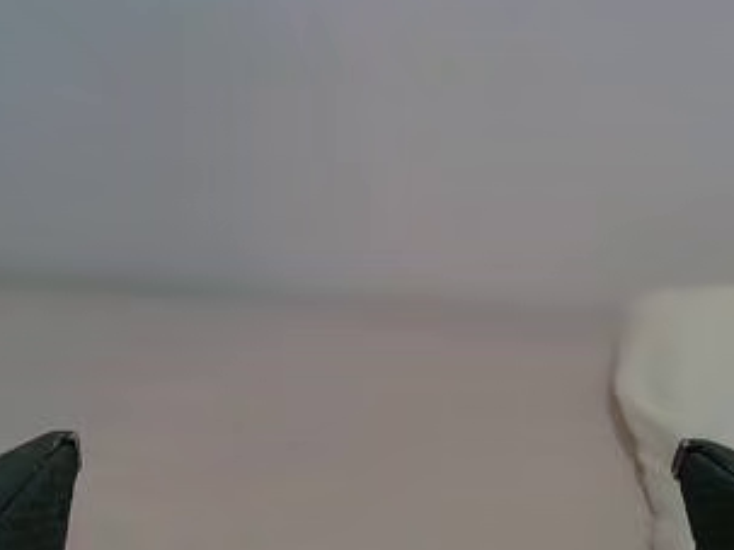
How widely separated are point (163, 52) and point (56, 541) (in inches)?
30.30

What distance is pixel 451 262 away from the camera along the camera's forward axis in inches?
33.94

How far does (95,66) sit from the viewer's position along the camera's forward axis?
0.836 meters

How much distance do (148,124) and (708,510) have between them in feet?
2.588

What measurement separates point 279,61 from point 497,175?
0.660 feet

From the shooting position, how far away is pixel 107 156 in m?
0.864

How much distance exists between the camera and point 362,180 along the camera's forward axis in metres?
0.845

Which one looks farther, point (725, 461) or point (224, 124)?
point (224, 124)

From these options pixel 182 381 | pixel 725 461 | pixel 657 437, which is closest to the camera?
pixel 725 461

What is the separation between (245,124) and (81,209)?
0.177 metres

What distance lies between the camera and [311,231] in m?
0.867

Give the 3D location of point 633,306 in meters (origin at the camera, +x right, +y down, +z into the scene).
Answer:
(0.208, 0.026, 0.795)

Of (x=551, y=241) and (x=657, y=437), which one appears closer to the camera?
(x=657, y=437)

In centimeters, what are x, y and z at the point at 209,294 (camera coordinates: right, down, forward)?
(-14.5, 1.9, 90.4)

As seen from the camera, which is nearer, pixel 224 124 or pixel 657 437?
pixel 657 437

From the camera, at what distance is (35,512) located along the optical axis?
92 mm

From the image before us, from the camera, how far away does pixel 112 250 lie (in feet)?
2.955

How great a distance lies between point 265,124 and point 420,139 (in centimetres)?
13.0

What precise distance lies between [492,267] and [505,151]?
10.1 centimetres

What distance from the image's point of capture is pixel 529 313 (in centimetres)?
86.2

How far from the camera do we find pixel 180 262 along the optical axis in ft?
2.939

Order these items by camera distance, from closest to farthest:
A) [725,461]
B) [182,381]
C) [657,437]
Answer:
[725,461] < [657,437] < [182,381]

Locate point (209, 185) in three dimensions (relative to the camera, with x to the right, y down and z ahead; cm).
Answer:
(-13.7, -7.7, 86.1)
